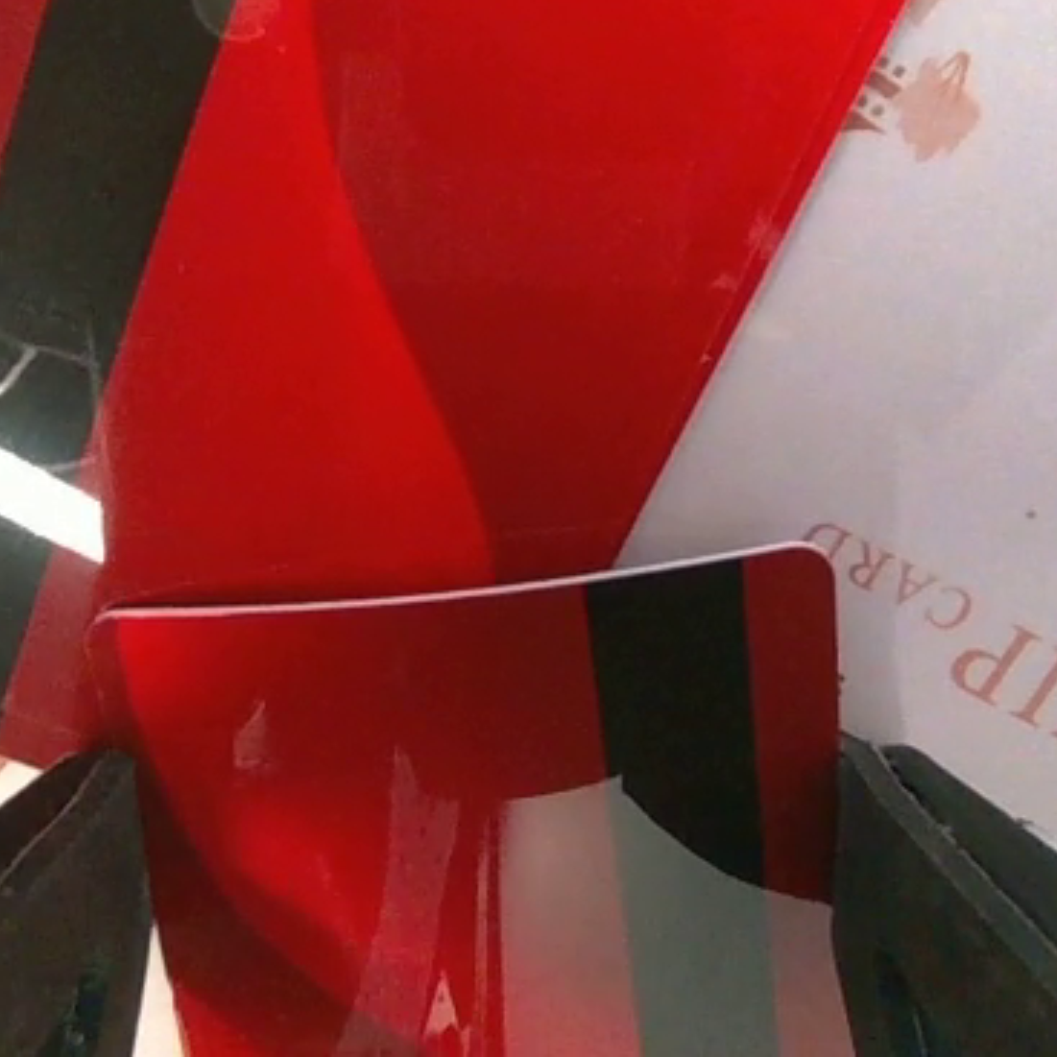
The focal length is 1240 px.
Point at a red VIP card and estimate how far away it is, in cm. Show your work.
Position in the image: (493, 784)
Edge pixels: (145, 822), (833, 800)
Size in the image = √((833 - 145)² + (822 - 800)²) = 688 px
Physical size ≈ 5.2 cm
Depth = focal length × physical size / size in the image = 1240 × 5.2 / 688 = 9.4 cm
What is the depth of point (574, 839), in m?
0.092
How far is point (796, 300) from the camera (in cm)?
8.5
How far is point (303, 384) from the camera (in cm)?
8.6
